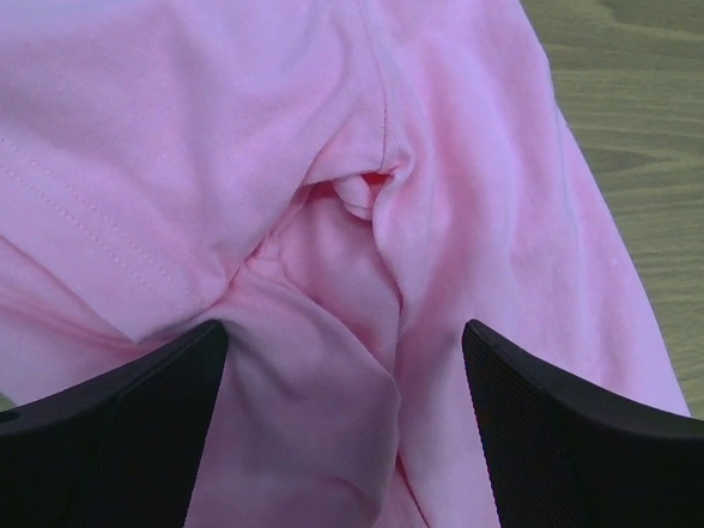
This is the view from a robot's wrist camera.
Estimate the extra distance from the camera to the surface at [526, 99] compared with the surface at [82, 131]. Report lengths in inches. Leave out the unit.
1.6
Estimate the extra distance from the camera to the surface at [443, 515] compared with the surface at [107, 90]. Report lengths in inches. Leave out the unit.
0.9
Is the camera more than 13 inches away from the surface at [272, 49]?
no
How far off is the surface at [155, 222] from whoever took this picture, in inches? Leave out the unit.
5.7
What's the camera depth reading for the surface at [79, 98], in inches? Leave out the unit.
5.7
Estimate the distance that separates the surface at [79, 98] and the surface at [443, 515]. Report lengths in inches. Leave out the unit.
7.3
